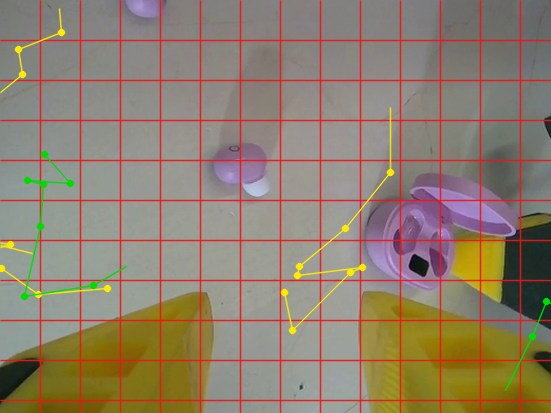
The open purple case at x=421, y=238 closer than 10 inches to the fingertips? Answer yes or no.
Yes
